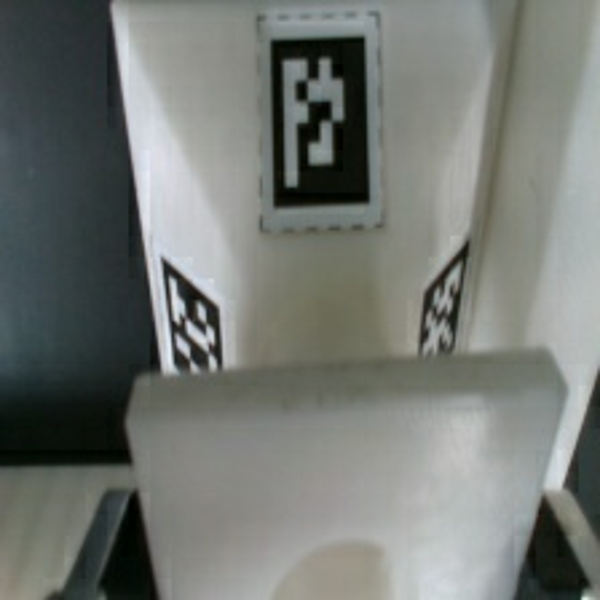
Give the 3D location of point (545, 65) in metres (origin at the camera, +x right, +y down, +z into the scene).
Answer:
(0.049, -0.026, 0.086)

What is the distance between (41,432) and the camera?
135mm

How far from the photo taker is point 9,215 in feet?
0.366

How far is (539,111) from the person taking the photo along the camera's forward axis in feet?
0.287

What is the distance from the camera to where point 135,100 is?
91 millimetres

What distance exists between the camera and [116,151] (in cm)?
10.8

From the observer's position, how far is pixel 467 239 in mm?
102

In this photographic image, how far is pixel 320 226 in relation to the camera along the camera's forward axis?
0.088 metres

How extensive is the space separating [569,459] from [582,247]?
1.40 inches

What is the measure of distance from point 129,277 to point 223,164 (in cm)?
4.7

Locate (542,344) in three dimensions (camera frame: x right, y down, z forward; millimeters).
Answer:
(54, 6, 96)

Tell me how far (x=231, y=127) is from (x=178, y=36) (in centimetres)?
1.5

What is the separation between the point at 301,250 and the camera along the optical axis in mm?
88

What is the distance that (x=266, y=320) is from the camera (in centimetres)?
9.0

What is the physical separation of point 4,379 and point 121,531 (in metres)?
0.064

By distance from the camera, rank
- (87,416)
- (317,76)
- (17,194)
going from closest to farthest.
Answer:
(317,76)
(17,194)
(87,416)

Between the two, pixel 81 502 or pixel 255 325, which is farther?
pixel 81 502

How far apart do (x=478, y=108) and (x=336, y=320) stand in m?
0.041

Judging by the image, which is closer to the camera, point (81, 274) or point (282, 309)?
point (282, 309)

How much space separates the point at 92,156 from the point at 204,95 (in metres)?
0.039

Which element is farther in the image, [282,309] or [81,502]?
[81,502]

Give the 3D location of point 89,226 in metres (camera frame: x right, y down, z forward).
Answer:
(-0.058, -0.010, 0.114)

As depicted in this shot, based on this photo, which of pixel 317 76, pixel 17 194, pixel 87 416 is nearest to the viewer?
pixel 317 76
